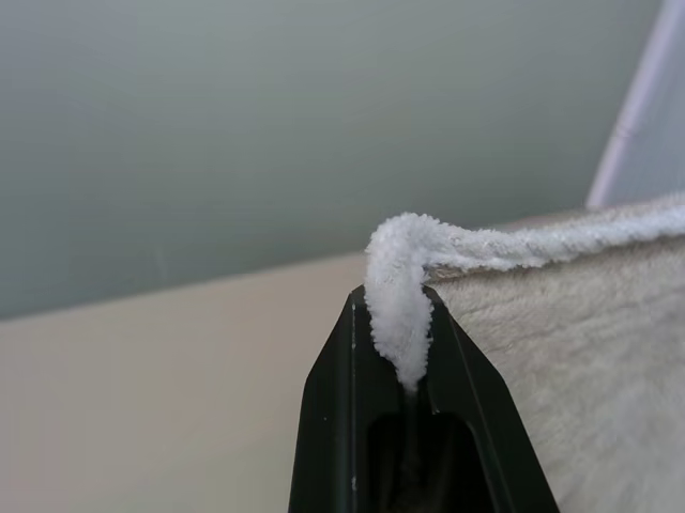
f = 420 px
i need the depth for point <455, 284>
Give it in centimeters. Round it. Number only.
10
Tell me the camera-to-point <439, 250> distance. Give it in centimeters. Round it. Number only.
9
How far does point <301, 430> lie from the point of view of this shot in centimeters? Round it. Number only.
6
